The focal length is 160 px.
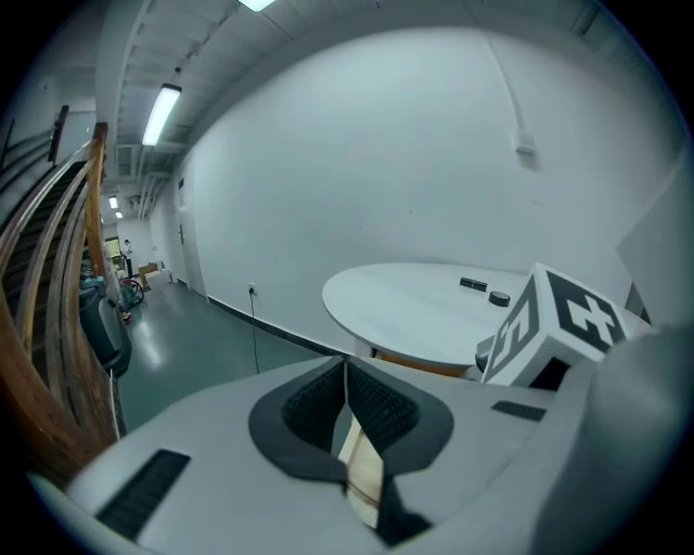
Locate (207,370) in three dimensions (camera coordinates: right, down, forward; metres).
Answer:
(-1.012, 0.692, 0.897)

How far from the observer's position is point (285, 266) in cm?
108.1

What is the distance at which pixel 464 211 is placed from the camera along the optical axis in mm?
580

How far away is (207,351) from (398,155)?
1894 mm

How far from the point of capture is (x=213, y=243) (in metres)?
1.510

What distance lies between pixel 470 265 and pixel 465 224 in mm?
175

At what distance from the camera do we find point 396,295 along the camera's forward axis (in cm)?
34.8

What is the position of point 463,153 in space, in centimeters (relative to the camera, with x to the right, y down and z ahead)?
(50.2, -52.4, 51.0)

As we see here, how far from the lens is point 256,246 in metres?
1.173

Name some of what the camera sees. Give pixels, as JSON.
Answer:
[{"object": "cable", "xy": [254, 327]}]

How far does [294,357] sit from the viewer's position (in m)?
1.136

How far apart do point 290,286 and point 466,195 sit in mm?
1132

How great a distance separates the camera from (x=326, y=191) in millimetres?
820

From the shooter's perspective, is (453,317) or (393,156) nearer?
(453,317)

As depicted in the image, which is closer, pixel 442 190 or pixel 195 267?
pixel 442 190

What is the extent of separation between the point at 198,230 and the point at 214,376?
1.778 meters

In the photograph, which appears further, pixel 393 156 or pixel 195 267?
pixel 195 267

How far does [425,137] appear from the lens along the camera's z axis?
21.81 inches
